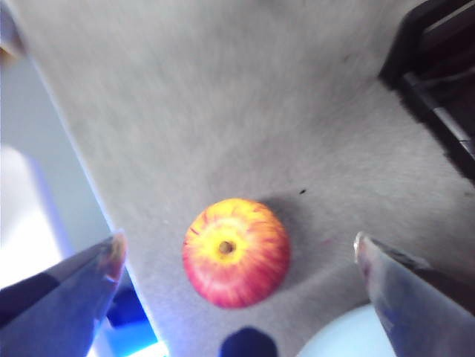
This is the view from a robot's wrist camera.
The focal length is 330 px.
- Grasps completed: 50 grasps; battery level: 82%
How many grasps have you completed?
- 50 grasps
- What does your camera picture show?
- It shows a red and yellow apple on a grey surface, with blurry gripper fingers at the lower edges and a dark object at the upper right.
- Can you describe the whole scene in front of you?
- A red and yellow apple sits on a plain grey surface, between two blurry gripper fingers. A black object is at the upper right, and part of a pale blue rounded object shows at the bottom. On the left, beyond the edge of the surface, there is a blurry area with a bright white patch.
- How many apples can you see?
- I can see one apple.
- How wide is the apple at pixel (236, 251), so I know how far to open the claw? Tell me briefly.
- About 66 millimetres.
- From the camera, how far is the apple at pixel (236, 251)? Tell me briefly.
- Estimated at 200 millimetres.
